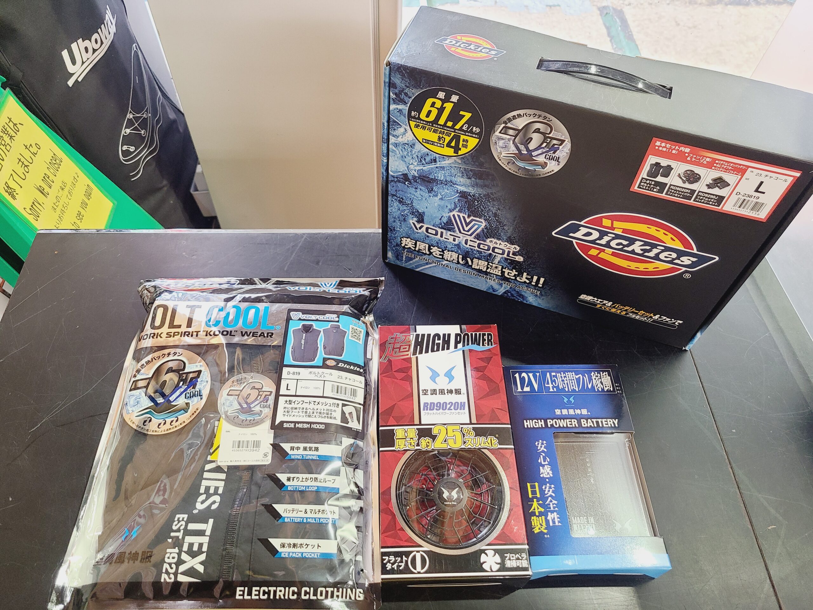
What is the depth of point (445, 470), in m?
0.60
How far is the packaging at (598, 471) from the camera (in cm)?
62.1
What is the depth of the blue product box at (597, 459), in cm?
62.1
